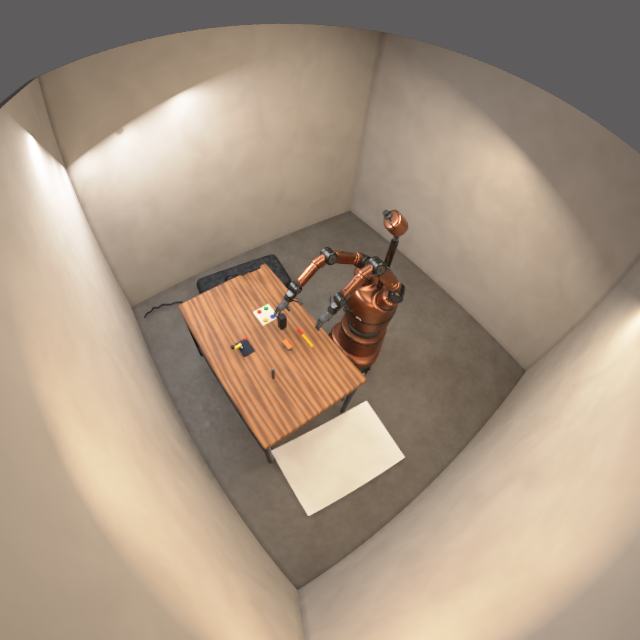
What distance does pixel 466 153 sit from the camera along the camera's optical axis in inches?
100.02

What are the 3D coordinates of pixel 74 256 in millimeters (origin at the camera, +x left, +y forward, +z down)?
(1239, 1250, -320)

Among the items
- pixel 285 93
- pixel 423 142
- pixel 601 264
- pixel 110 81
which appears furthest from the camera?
pixel 423 142

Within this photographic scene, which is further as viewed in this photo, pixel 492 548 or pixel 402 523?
pixel 402 523

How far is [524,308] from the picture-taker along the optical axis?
281.4 centimetres

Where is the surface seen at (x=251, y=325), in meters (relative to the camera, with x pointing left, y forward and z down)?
(0.496, 2.267, 0.040)

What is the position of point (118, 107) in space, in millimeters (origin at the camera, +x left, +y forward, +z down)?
(1492, 1651, -1574)

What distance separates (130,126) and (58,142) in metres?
0.59

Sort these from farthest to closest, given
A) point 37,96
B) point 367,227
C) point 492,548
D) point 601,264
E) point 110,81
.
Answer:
point 367,227, point 601,264, point 110,81, point 37,96, point 492,548

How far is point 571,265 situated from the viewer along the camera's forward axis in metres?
2.18

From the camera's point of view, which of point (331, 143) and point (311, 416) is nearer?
point (311, 416)

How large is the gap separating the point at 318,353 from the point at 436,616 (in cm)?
174.8

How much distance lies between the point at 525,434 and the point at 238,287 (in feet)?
7.43

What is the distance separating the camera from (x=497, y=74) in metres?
1.82

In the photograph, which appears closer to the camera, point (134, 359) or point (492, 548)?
point (492, 548)

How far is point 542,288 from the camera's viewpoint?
2.54 m

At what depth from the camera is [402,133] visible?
9.857 ft

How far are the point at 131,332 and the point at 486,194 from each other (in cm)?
339.2

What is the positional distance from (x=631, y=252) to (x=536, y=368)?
1502 millimetres

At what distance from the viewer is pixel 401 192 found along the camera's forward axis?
137.14 inches

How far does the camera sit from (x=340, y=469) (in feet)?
7.80

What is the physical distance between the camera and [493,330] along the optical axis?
10.799 ft

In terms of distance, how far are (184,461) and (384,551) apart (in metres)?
1.29
